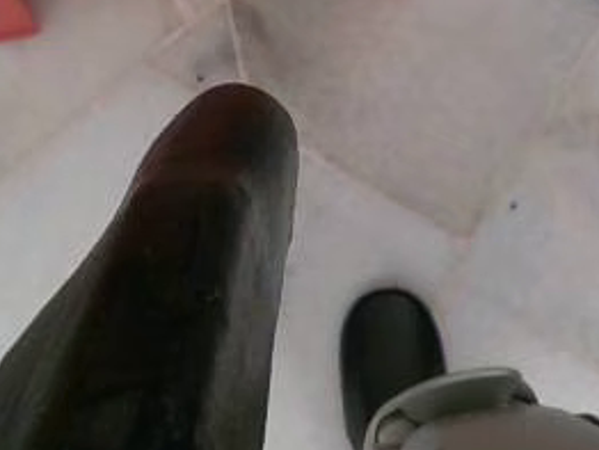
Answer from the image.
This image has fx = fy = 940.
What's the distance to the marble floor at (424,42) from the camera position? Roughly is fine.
Roughly 65 cm
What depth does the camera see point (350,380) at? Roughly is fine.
Roughly 64 cm
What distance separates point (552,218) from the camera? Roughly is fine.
Roughly 64 cm
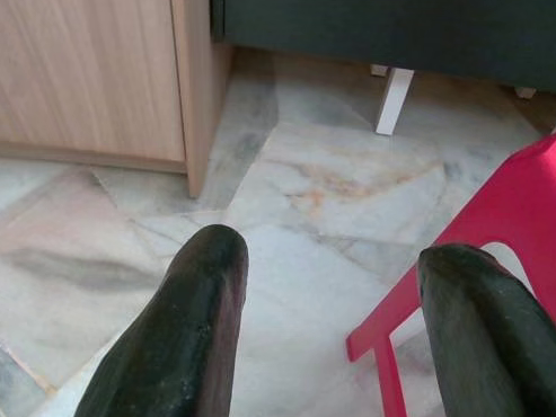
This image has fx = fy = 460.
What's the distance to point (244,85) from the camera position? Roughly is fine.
Roughly 108 cm
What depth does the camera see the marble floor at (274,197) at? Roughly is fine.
Roughly 86 cm
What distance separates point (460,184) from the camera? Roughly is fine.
Roughly 94 cm
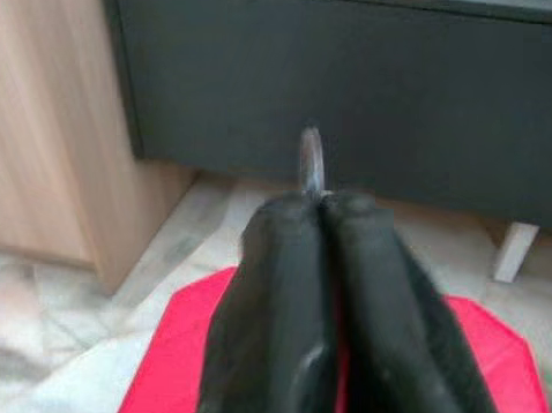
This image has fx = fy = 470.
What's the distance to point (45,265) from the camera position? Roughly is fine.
Roughly 98 cm
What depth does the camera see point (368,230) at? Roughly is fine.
Roughly 7 cm
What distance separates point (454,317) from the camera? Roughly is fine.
Roughly 7 cm
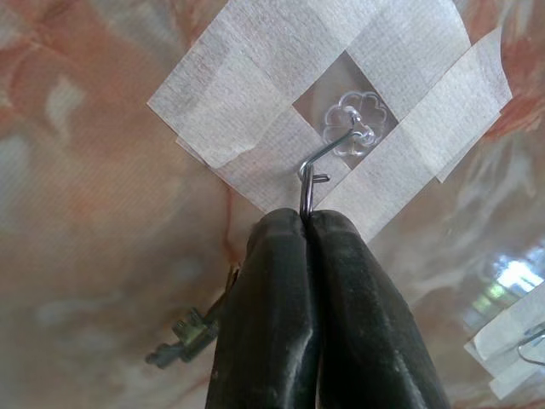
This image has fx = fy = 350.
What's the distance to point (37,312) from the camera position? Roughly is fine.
Roughly 12 cm
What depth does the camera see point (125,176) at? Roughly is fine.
Roughly 11 cm
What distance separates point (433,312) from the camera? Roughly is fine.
Roughly 19 cm
